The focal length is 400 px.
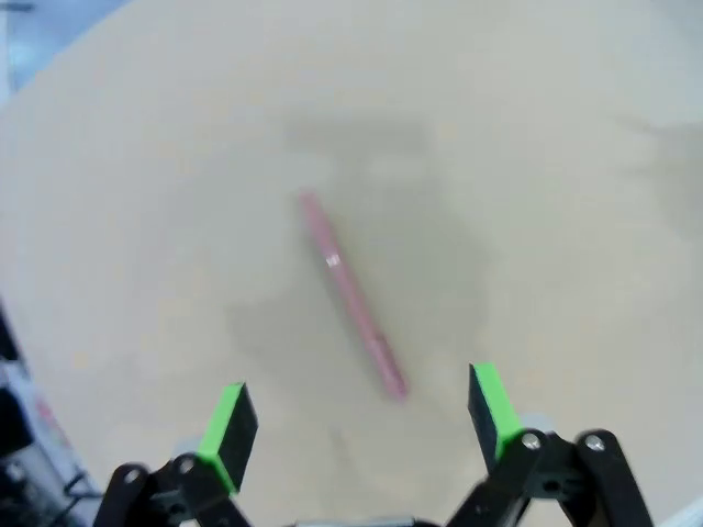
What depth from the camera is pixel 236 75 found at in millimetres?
219

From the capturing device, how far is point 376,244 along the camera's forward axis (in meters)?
0.234

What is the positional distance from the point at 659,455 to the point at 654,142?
265 millimetres

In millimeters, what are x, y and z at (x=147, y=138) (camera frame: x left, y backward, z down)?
(135, -229, -87)

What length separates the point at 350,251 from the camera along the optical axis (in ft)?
0.773

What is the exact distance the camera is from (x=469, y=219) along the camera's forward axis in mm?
228

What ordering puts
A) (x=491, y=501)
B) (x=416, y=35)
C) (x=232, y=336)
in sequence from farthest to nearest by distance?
(x=232, y=336) > (x=416, y=35) > (x=491, y=501)

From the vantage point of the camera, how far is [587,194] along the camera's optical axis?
22.1 centimetres

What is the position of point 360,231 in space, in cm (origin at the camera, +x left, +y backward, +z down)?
(-0.4, -23.3, -2.3)

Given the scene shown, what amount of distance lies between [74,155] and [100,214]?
53 millimetres

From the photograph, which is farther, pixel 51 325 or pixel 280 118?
pixel 51 325

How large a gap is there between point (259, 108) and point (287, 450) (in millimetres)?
230

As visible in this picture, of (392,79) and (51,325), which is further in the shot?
(51,325)

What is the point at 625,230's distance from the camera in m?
0.223

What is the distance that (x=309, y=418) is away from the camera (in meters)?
0.257

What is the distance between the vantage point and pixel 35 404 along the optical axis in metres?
1.244

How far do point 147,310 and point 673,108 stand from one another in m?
0.405

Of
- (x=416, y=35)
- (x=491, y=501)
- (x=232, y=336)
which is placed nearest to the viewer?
(x=491, y=501)

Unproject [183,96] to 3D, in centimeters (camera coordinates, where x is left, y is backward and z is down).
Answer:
(10.9, -22.3, -11.2)

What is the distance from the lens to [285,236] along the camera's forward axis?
0.774 feet

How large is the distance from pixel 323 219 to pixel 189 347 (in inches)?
4.99

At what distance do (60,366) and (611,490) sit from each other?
365mm

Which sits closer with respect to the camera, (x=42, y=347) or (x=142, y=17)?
(x=142, y=17)
